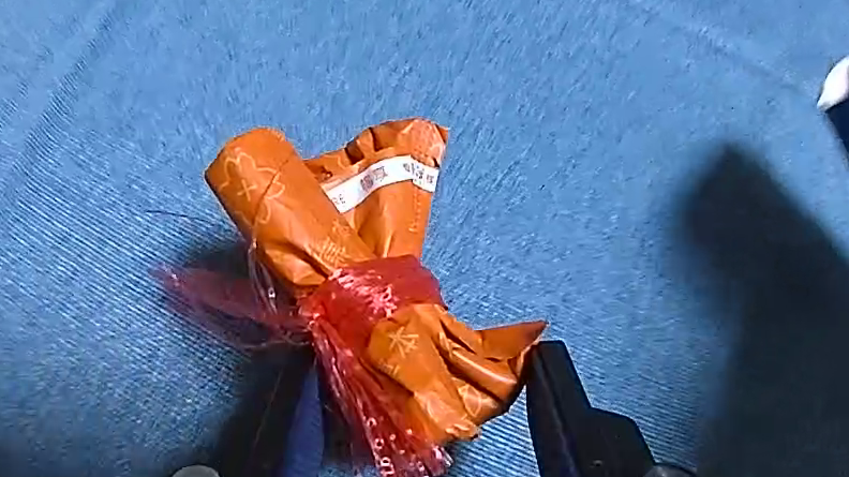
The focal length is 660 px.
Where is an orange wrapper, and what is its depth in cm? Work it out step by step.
Position in the image: (336, 226)
Opposite edges: (234, 138), (511, 400)
Apparent span = √((511 - 234)² + (400 - 138)²) = 381 px
True span ≈ 6.8 cm
Depth = focal length × true span / apparent span = 660 × 6.8 / 381 = 11.8 cm
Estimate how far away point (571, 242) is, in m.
0.177
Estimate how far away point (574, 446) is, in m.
0.085
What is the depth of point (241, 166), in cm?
11.4
